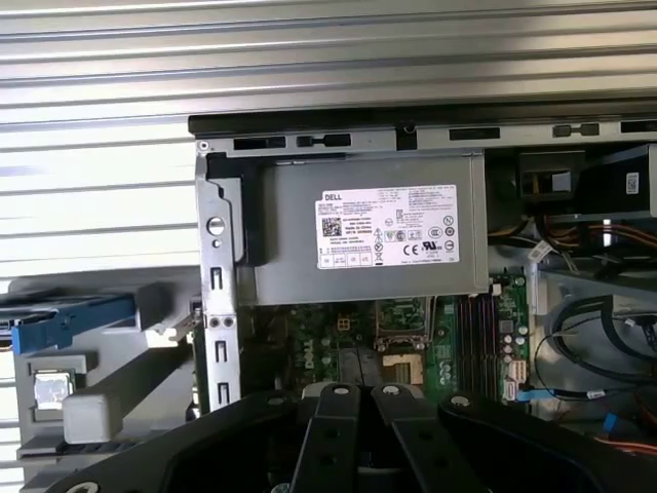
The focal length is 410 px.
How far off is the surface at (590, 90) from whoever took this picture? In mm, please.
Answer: 372 millimetres
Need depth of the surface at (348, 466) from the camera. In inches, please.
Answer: 3 inches
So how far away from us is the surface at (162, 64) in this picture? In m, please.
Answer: 0.37 metres
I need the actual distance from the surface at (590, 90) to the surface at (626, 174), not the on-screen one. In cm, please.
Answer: 18 centimetres
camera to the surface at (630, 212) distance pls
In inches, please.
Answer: 9 inches
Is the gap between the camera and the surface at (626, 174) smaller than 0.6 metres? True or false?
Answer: true
